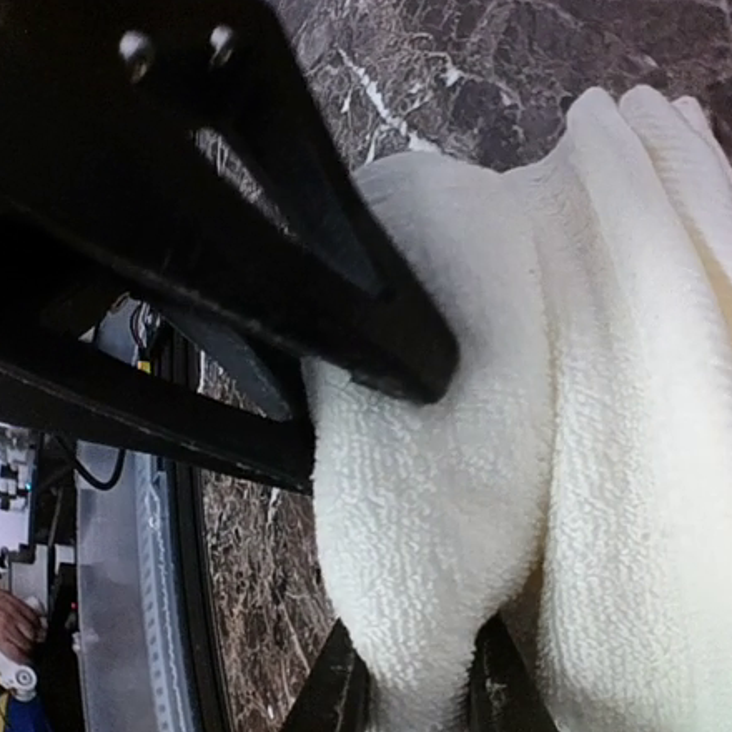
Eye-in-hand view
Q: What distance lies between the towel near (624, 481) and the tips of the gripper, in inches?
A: 1.9in
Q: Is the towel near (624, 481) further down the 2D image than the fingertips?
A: no
